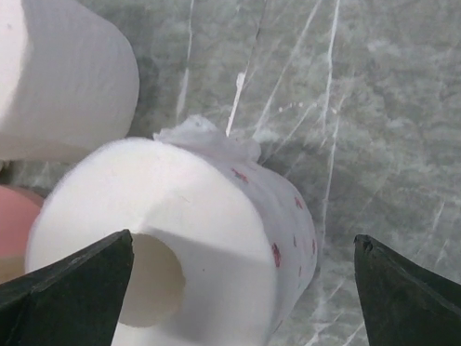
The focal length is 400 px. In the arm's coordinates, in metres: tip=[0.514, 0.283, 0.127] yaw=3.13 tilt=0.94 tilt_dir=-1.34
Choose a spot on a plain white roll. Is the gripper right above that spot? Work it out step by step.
Plain white roll: at (3, 72)
Spot straight below the gripper: (239, 241)
Gap right in the image ~ -0.126 m
Gap up in the image ~ 0.079 m
Image right, in the arm's axes = (cos(yaw), sin(yaw)) = (cos(3.13), sin(3.13)) = (-1.000, 0.012)
Image up, in the arm's axes = (-sin(yaw), cos(yaw)) = (-0.012, -1.000)
Move = gap right * image right + gap up * image up = -0.126 * (-1.000, 0.012) + 0.079 * (-0.012, -1.000) = (0.125, -0.081) m
Target = tip + move = (0.514, 0.283) + (0.125, -0.081) = (0.639, 0.202) m
Length of the move = sqrt(0.125**2 + (-0.081)**2) = 0.149 m
Lined up (within 0.02 m)? 0.149 >= 0.02, so no
